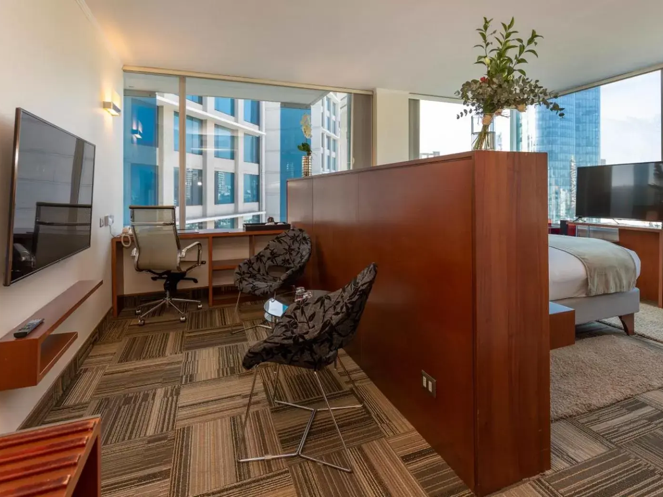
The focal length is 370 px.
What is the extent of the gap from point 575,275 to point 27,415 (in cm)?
390

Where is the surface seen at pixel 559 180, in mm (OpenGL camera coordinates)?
(3762, 1117, -5981)

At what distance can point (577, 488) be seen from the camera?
63.6 inches

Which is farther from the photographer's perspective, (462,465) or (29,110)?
(29,110)

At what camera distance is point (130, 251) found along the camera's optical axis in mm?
4404

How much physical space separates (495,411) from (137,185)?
4721mm

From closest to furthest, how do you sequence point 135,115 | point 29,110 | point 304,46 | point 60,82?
point 29,110, point 60,82, point 304,46, point 135,115

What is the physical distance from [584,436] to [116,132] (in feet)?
16.4

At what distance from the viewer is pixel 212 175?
518 cm

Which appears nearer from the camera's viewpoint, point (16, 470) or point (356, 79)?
point (16, 470)

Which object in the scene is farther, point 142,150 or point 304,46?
point 142,150

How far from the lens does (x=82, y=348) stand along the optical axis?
299cm

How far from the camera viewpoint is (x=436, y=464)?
178cm

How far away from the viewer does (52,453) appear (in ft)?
2.97

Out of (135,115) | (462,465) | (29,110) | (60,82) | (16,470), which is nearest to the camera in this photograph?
(16,470)

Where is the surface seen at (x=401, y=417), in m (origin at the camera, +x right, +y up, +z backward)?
(0.42, -1.00, -2.17)

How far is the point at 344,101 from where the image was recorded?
568 cm

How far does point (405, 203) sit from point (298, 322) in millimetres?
909

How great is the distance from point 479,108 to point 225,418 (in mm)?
2364

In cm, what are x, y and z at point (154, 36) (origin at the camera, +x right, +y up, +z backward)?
(-177, 213, -369)

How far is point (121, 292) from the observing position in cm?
441

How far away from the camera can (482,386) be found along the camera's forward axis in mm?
1573

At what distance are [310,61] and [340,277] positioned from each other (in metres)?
2.85
